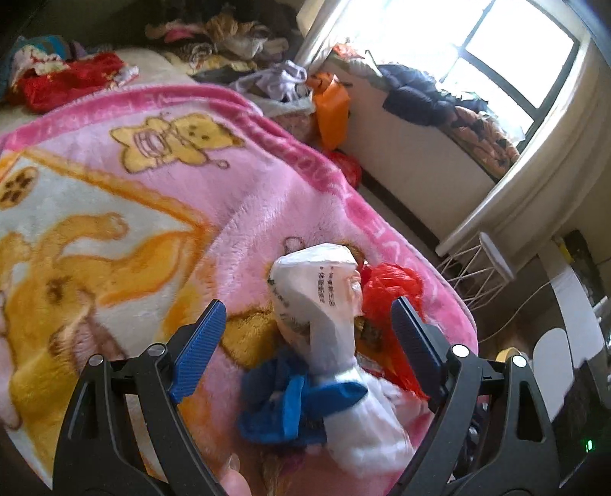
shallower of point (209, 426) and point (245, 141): Point (209, 426).
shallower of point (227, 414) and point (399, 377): Point (227, 414).
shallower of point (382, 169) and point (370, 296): Point (370, 296).
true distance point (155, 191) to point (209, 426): 23 cm.
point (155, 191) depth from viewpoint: 22 cm.
